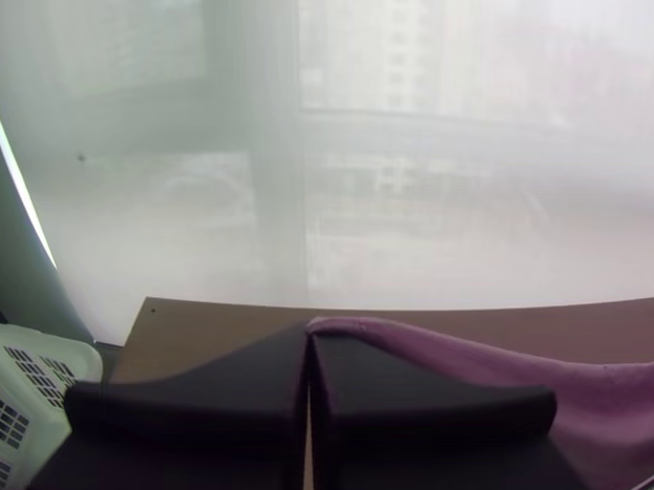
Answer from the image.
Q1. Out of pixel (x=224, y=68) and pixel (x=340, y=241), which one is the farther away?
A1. Probably pixel (x=340, y=241).

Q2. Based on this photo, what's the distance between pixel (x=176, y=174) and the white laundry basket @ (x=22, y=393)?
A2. I'd say 57.4 cm.

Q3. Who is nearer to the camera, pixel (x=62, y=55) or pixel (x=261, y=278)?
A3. Pixel (x=62, y=55) is the nearer one.

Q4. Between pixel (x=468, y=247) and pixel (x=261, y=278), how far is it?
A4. That's roughly 38.5 cm.

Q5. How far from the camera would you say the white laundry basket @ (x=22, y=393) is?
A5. Roughly 50.0 cm.

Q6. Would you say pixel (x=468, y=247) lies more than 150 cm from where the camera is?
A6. Nope

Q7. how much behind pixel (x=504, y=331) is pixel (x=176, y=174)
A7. My estimate is 7.3 cm.

